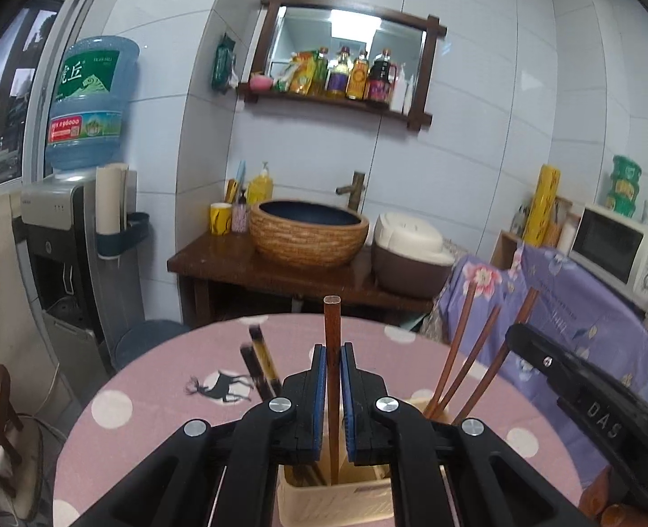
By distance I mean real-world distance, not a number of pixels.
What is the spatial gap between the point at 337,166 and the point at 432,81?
0.568 metres

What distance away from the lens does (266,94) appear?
2.905 feet

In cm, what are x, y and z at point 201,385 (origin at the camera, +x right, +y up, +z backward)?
(-18.4, -17.8, -35.2)

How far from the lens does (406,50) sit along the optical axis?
861 mm

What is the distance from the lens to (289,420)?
0.234 ft

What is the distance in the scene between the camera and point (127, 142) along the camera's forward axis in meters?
0.638

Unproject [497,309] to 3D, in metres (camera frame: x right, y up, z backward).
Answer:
(0.147, -0.037, -0.199)

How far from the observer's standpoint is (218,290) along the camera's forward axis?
83.7cm

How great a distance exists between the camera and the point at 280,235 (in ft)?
2.400

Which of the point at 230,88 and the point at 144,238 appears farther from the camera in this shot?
the point at 230,88

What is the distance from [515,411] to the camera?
1.191 feet

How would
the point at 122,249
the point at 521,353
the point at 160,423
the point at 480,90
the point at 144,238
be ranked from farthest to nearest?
the point at 480,90 → the point at 144,238 → the point at 122,249 → the point at 160,423 → the point at 521,353

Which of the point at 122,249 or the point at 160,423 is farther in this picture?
the point at 122,249

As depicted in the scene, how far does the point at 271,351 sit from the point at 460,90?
1208 millimetres

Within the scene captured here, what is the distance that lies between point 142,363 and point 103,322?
440 mm

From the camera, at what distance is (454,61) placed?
33.51 inches

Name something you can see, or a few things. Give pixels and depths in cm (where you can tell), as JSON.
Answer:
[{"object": "water dispenser", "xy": [64, 250]}, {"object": "round pink polka-dot table", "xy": [145, 407], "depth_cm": 28.5}, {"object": "cream basket", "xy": [333, 506], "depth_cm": 15.1}, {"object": "rice cooker", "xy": [409, 254], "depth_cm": 67.1}, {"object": "dark wooden counter", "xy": [225, 259], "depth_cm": 78.9}, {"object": "upright brown chopstick", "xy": [332, 326], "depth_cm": 11.1}]

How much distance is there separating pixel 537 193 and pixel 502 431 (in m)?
1.006
